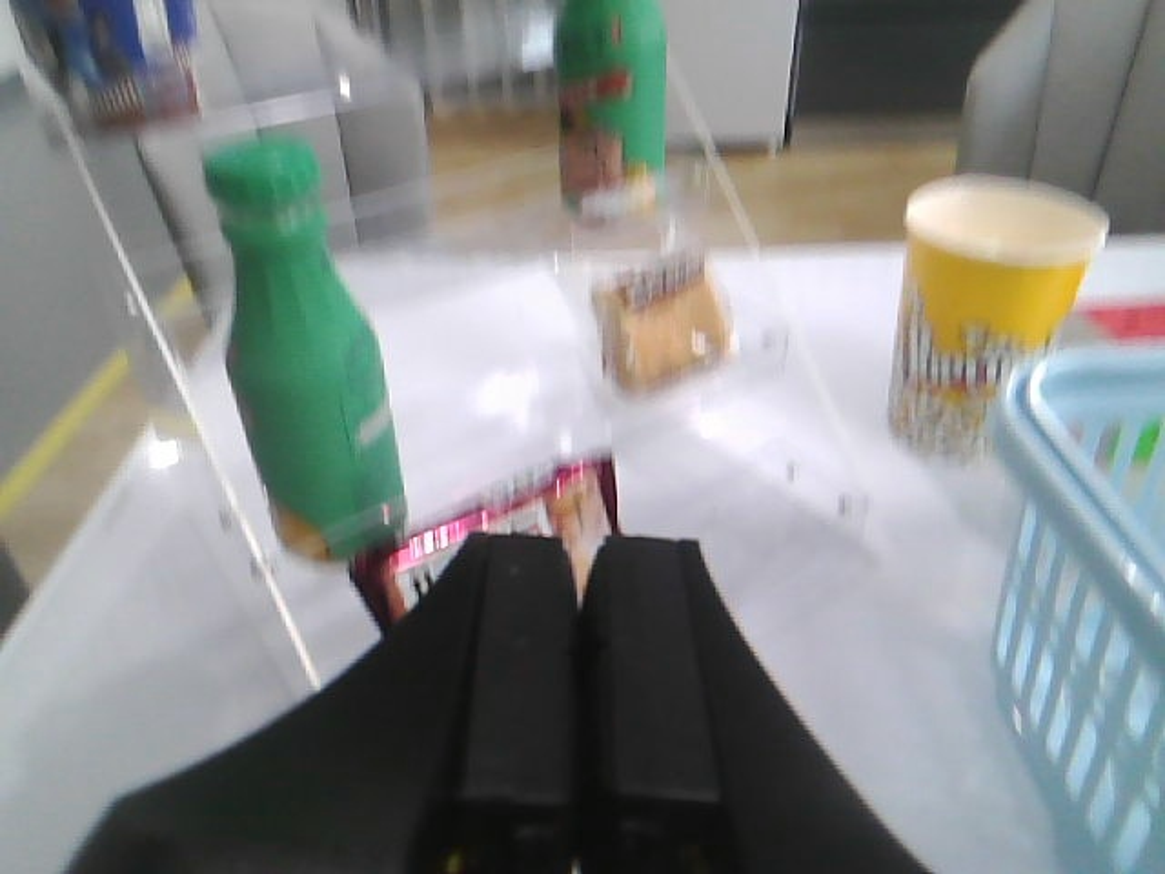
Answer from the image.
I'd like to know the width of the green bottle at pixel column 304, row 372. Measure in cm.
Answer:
6.1cm
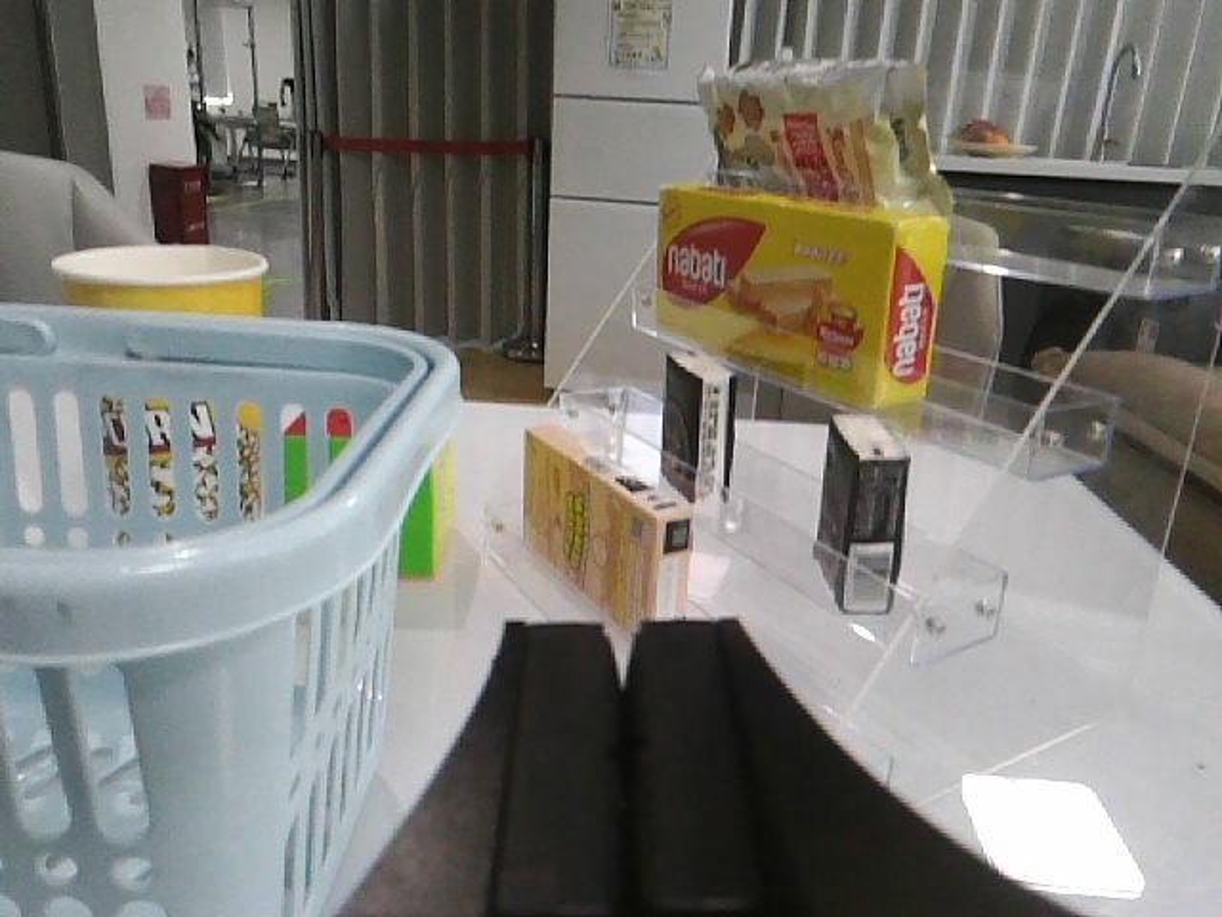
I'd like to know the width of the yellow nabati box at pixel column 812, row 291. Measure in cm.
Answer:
9.3cm
